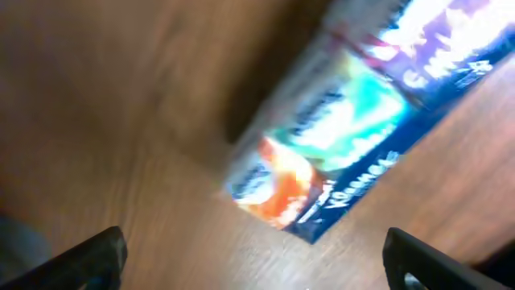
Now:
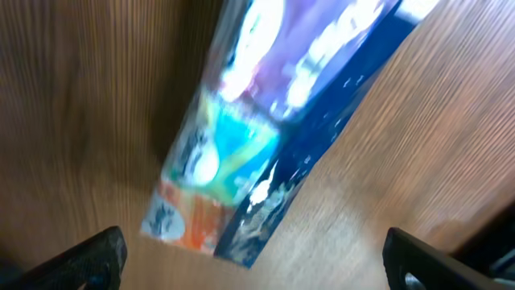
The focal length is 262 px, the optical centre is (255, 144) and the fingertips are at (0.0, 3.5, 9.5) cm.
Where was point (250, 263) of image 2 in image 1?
[314, 240]
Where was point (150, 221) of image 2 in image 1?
[233, 182]
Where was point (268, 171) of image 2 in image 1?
[386, 138]
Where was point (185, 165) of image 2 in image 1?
[302, 122]
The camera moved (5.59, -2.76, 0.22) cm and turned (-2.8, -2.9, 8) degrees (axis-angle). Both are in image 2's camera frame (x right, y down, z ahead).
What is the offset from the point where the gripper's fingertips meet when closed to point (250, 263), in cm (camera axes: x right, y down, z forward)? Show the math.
In image 1: (314, 240)
Lens distortion: small
With the camera's turn undone = (314, 240) rotated by (2.8, 2.9, -8) degrees = (339, 217)
Shift in x = 339 - 250 = 89 px
Pixels from centre = 339 - 255 = 84 px
Depth = (focal length * move right - pixels from centre * move ahead) / shift = (262 * 5.59 - 84 * 0.22) / 89 = (1464.58 - 18.48) / 89 = 1446.1 / 89 = 16.2 cm
Right of the camera = (x - centre x) * depth / focal length = (250 - 255) * 16.2 / 262 = -0.3 cm
Down from the camera = (y - centre y) * depth / focal length = (263 - 144) * 16.2 / 262 = 7.4 cm
From the fingertips = (right, down, depth) - fingertips = (-0.3, 7.4, 16.2) - (0.0, 3.5, 9.5) = (-0.3, 3.9, 6.7) cm
Between the fingers? no
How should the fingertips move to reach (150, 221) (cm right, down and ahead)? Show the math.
In image 1: (233, 182)
Lens distortion: small
With the camera's turn undone = (233, 182) rotated by (2.8, 2.9, -8) degrees = (251, 171)
Shift in x = 251 - 150 = 101 px
Pixels from centre = 251 - 255 = -4 px
Depth = (focal length * move right - pixels from centre * move ahead) / shift = (262 * 5.59 - (-4) * 0.22) / 101 = (1464.58 - (-0.88)) / 101 = 1465.46 / 101 = 14.5 cm
Right of the camera = (x - centre x) * depth / focal length = (150 - 255) * 14.5 / 262 = -5.8 cm
Down from the camera = (y - centre y) * depth / focal length = (221 - 144) * 14.5 / 262 = 4.3 cm
From the fingertips = (right, down, depth) - fingertips = (-5.8, 4.3, 14.5) - (0.0, 3.5, 9.5) = (-5.8, 0.8, 5.0) cm
Between the fingers? no
